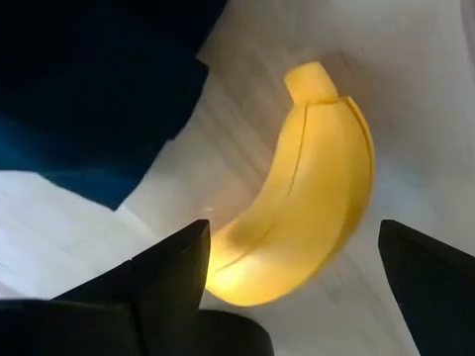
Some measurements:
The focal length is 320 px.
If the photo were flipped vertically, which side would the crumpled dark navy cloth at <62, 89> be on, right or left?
Left.

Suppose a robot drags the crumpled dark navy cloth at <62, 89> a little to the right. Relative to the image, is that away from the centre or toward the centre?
Toward the centre.

